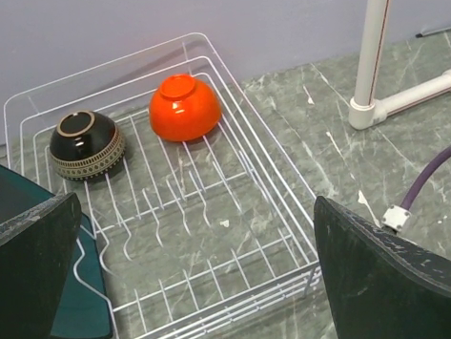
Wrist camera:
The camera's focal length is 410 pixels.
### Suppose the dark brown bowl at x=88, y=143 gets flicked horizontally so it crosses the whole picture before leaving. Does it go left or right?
right

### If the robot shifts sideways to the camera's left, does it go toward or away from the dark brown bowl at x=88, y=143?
toward

